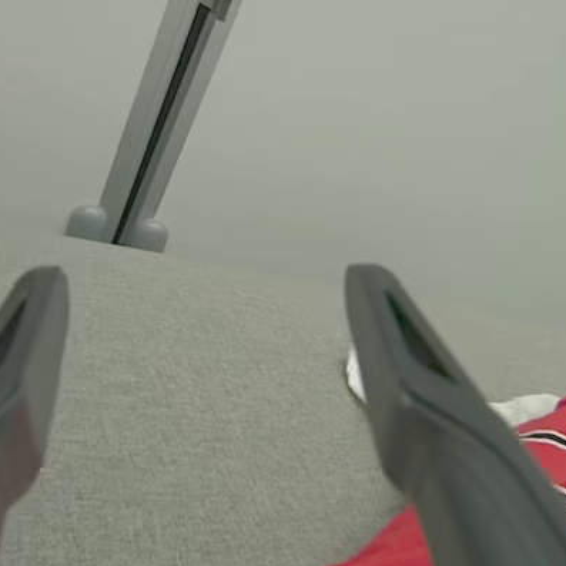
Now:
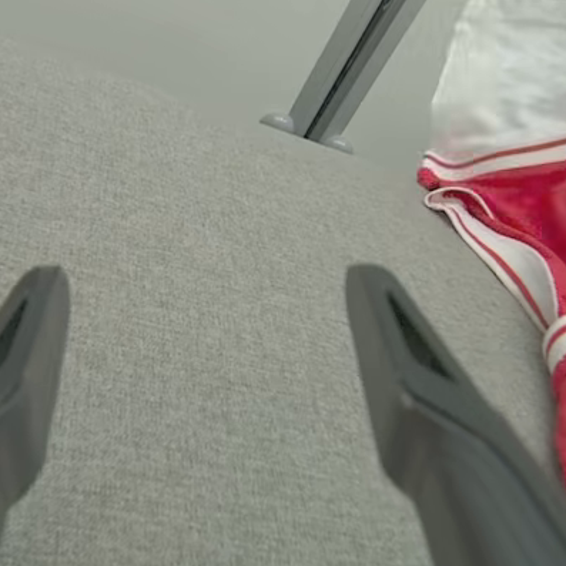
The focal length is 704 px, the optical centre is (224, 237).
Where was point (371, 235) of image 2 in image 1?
[120, 336]
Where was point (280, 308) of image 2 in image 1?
out of view
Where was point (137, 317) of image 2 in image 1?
out of view
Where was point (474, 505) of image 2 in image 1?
on the gripper
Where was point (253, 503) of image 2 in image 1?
out of view
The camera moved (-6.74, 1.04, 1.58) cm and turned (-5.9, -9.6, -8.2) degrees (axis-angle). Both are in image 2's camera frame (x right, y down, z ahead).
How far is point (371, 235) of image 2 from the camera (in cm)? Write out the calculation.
Same point in image 1: (120, 336)
Lens distortion: small
Corrected for the turn = (120, 336) rotated by (5.9, 9.6, 8.2) degrees = (231, 255)
Shift in x = 231 − 371 = -140 px
Pixels from centre = 231 − 224 = 7 px
Depth = (focal length × move right − pixels from centre × move ahead) ÷ shift = (704 × (-6.74) − 7 × 1.58) ÷ (-140) = (-4744.96 − 11.06) ÷ (-140) = -4756.02 ÷ (-140) = 34.0 cm
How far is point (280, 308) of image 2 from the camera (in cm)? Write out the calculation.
Same point in image 1: out of view, so can't triangulate
Depth by eye ≈ 25.8 cm
